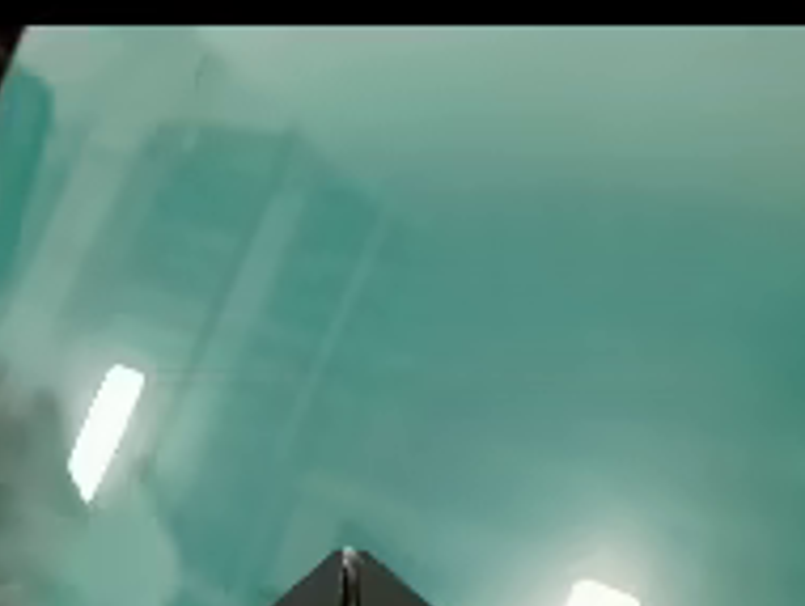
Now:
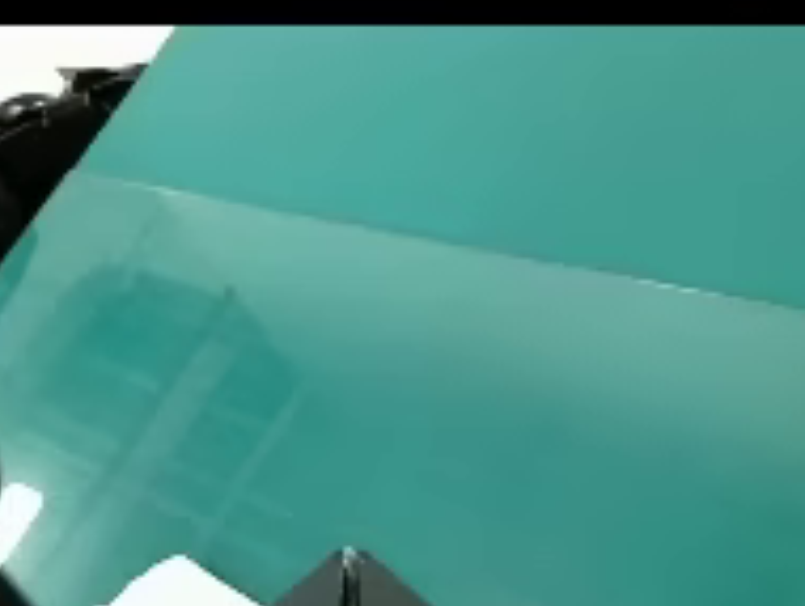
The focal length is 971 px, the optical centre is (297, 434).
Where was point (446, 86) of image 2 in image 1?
out of view
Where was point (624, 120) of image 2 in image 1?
out of view
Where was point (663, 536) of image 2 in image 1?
[712, 322]
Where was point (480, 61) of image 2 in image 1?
out of view
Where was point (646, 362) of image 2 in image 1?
[680, 116]
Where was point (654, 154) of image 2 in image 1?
out of view
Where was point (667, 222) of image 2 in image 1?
out of view
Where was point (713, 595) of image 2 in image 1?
[777, 382]
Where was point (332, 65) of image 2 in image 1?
out of view
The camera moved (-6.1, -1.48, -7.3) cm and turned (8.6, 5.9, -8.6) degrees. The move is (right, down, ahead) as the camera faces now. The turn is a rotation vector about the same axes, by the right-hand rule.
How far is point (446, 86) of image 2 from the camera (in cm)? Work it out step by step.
Same point in image 1: out of view, so can't triangulate
Depth by eye ~ 86.3 cm
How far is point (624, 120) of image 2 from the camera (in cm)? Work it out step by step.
Same point in image 1: out of view, so can't triangulate
Depth by eye ~ 75.6 cm
